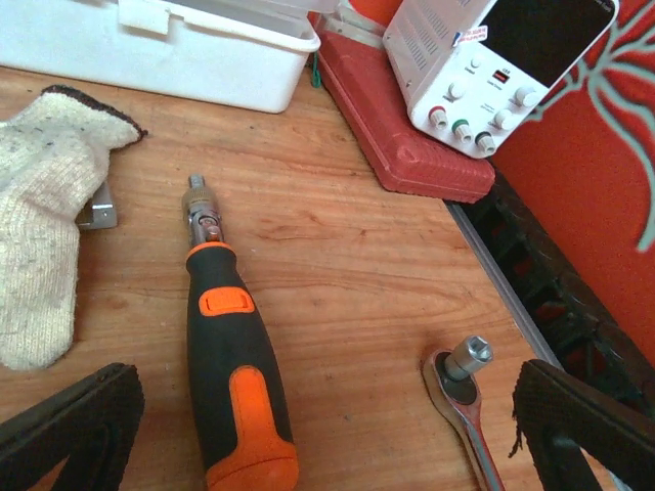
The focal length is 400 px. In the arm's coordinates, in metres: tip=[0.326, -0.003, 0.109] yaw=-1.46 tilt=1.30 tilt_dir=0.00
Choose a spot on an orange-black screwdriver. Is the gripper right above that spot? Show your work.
Orange-black screwdriver: at (235, 381)
Going straight down, the gripper lands at: (265, 460)
Gap right in the image ≈ -0.015 m
Gap up in the image ≈ 0.026 m
Image right, in the arm's axes = (cos(yaw), sin(yaw)) = (cos(-1.46), sin(-1.46)) = (0.111, -0.994)
Image up, in the arm's axes = (-sin(yaw), cos(yaw)) = (0.994, 0.111)
Move = gap right × image right + gap up × image up = -0.015 × (0.111, -0.994) + 0.026 × (0.994, 0.111) = (0.024, 0.018) m
Target = tip + move = (0.326, -0.003) + (0.024, 0.018) = (0.350, 0.015) m
Length of the move = √(0.024² + 0.018²) = 0.030 m
Lined up (within 0.02 m)? 0.030 ≥ 0.02, so no
